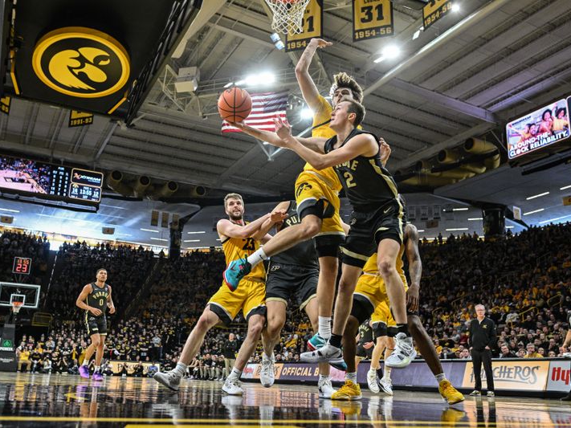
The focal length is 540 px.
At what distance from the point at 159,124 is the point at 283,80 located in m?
8.05

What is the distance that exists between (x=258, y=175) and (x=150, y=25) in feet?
74.2

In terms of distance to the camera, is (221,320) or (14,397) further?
(221,320)

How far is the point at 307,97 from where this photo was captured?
5.51 metres

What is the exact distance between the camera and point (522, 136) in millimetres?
17780

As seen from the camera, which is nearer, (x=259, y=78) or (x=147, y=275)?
(x=259, y=78)

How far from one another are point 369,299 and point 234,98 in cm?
261

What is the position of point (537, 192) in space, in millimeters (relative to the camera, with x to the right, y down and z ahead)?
(12296, -1058, 25999)

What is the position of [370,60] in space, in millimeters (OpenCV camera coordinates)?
(2724, -4908, 17135)

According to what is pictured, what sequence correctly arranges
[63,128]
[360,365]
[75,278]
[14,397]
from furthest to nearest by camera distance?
1. [75,278]
2. [63,128]
3. [360,365]
4. [14,397]

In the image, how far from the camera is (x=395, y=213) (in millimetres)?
4721

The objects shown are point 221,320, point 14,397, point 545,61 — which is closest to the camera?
point 14,397

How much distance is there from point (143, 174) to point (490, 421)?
27.8 meters

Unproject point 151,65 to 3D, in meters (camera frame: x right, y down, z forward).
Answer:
(-1.91, -2.12, 7.69)

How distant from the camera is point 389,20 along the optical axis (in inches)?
432

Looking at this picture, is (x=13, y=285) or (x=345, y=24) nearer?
(x=345, y=24)

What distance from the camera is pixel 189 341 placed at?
19.3ft

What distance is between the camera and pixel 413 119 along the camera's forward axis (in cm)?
2221

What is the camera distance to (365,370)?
1423 cm

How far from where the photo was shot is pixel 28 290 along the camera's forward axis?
2660 cm

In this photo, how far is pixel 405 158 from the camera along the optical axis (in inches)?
1035

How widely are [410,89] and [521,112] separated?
515cm

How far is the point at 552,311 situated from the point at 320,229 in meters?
14.9
